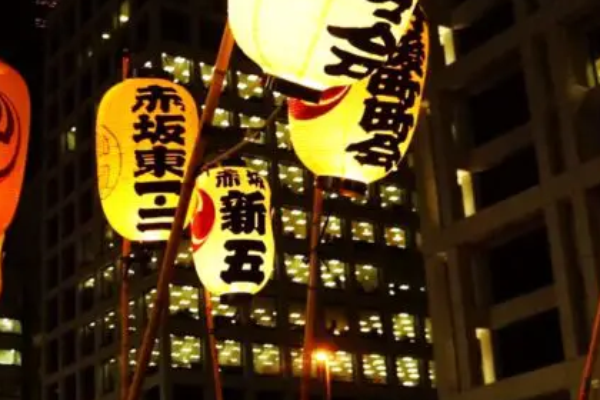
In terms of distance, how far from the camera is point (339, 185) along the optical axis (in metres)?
7.83

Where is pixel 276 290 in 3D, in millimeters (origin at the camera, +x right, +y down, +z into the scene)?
(-1334, 5054, 58928)

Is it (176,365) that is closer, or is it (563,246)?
(563,246)

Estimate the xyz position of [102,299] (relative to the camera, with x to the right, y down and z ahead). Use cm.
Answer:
(-1153, 578, 6101)

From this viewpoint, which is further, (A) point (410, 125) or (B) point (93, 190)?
(B) point (93, 190)

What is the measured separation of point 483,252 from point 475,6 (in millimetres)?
9060

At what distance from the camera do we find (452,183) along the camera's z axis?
1559 inches

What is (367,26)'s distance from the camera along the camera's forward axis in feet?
16.0

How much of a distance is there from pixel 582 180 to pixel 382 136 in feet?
90.5

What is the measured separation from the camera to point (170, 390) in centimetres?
5405

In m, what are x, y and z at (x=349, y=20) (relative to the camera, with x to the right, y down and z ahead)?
(0.22, -0.81, 4.85)

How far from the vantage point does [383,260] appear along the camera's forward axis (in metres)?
64.6

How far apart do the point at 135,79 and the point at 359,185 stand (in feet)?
9.22

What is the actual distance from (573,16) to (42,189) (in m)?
43.7

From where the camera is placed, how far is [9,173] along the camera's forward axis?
332 inches

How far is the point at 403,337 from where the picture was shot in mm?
64251

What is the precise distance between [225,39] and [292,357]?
5524 centimetres

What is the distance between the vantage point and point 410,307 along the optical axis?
64965 millimetres

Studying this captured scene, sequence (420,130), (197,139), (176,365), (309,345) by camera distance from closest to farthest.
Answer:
(197,139) → (309,345) → (420,130) → (176,365)

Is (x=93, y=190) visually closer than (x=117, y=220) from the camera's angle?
No

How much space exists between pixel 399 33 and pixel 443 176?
3515 centimetres

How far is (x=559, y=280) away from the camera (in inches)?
1359

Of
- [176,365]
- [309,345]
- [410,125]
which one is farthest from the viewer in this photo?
[176,365]
